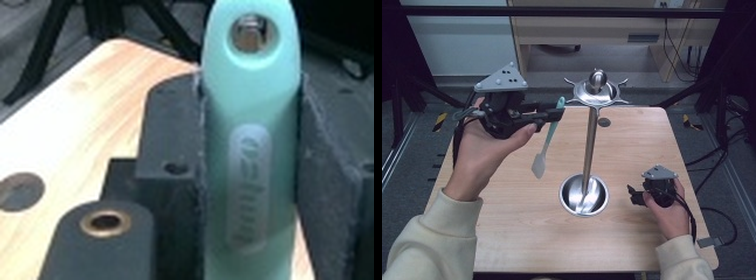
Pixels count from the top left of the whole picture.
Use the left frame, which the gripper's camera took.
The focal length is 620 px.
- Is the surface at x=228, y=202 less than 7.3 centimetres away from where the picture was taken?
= no
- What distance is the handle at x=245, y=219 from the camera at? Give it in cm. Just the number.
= 11.5
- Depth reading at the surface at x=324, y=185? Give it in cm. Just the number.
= 8.9
